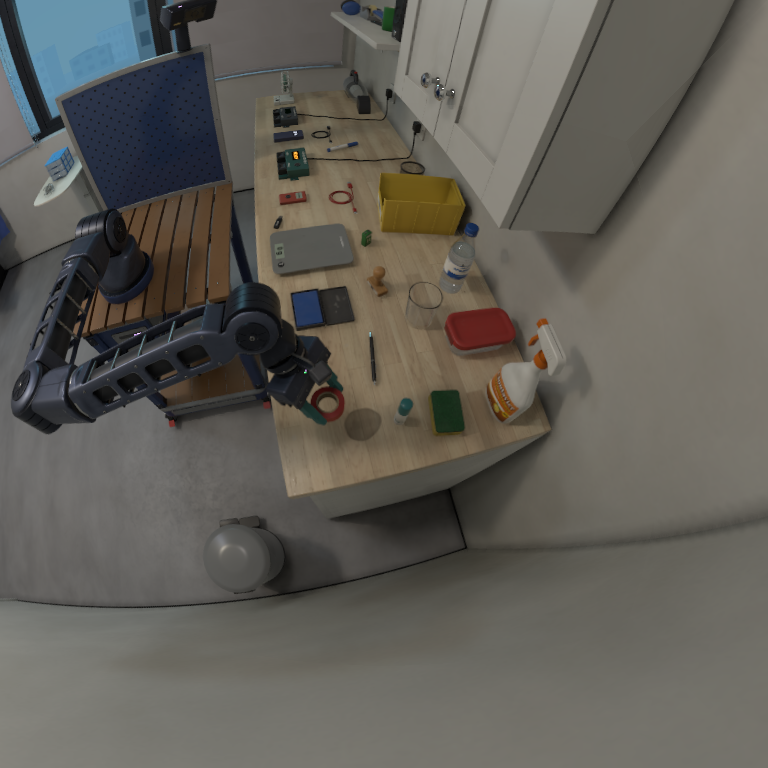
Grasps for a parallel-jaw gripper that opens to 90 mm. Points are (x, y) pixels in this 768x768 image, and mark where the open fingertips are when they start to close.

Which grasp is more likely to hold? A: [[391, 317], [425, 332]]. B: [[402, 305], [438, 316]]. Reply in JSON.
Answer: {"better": "B", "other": "misses"}

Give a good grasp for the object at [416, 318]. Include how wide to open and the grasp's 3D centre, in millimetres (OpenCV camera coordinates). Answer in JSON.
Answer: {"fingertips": [[403, 306], [437, 317]], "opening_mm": 83, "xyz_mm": [84, -167, 816]}

